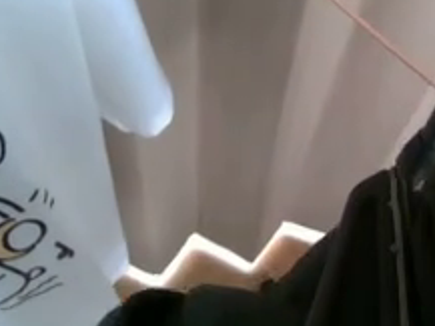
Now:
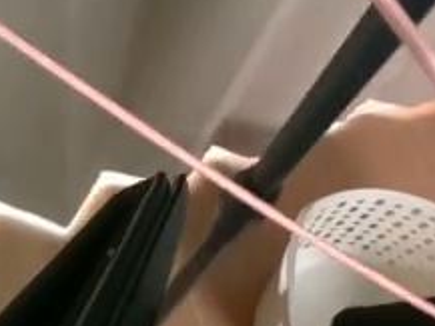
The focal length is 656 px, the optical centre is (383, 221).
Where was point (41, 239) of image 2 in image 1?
[227, 272]
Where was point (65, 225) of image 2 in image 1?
[250, 261]
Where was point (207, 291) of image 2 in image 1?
out of view
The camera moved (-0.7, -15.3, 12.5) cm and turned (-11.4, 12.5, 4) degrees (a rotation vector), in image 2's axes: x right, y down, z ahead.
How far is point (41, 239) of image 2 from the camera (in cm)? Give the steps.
Same point in image 1: (227, 272)
Lens distortion: too large to triangulate
Depth by eye ≈ 112.8 cm
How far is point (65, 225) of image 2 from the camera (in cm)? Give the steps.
Same point in image 1: (250, 261)
Lens distortion: too large to triangulate
Depth by eye ≈ 115.6 cm
